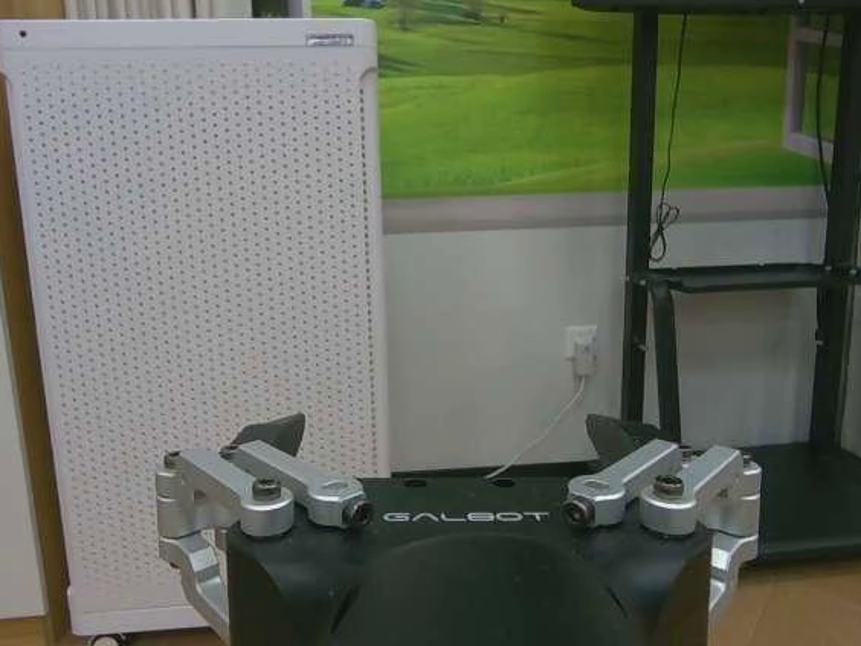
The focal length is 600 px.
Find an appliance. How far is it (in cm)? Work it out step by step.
Pixel: (193, 310)
Endpoints: (39, 328), (383, 310)
Apparent span = sqrt((383 - 39)^2 + (328 - 310)^2) = 344 px
Actual span ≈ 54.7 cm
Depth = focal length * actual span / apparent span = 600 * 54.7 / 344 = 95.4 cm
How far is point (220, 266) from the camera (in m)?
0.949
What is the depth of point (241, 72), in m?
0.902
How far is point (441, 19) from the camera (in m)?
1.409
